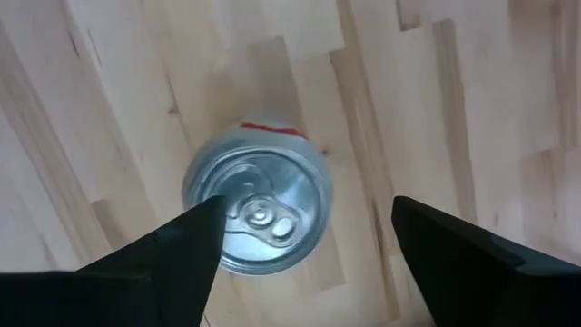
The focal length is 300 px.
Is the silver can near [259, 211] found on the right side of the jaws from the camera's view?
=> no
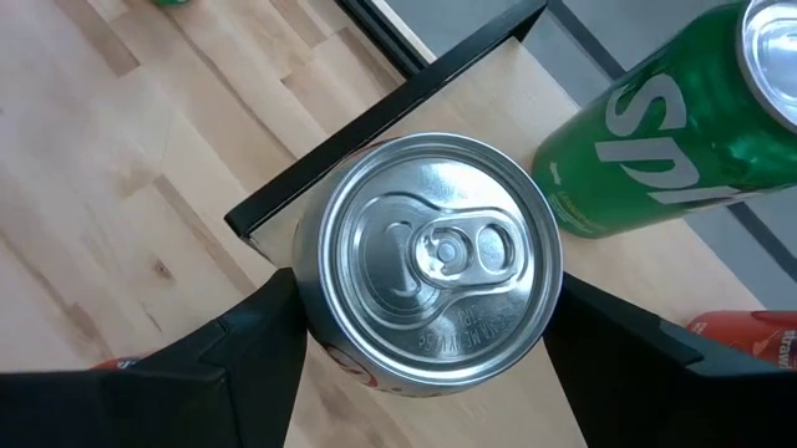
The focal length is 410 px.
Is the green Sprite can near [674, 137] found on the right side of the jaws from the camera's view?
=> yes
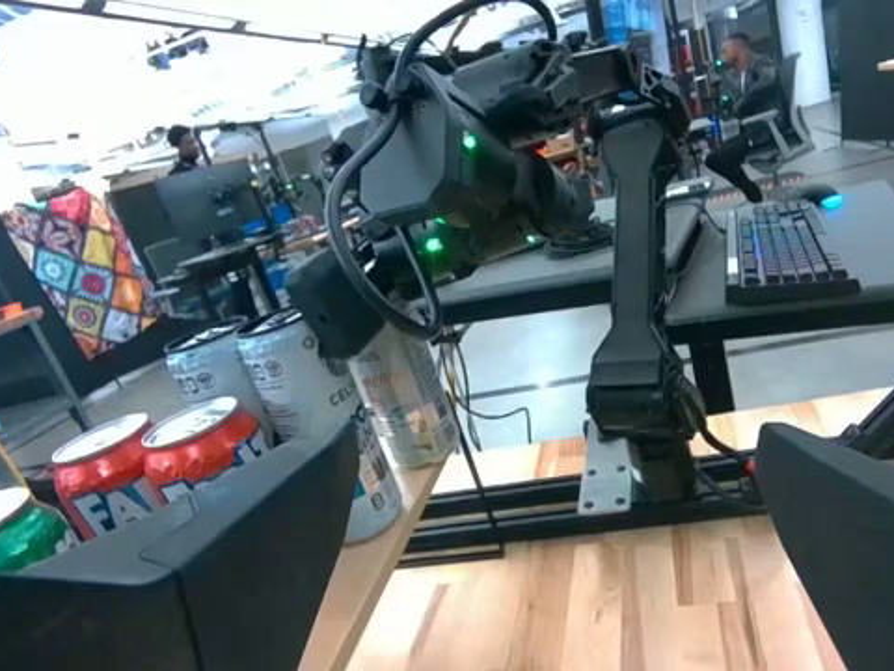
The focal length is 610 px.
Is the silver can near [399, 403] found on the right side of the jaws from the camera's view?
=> no
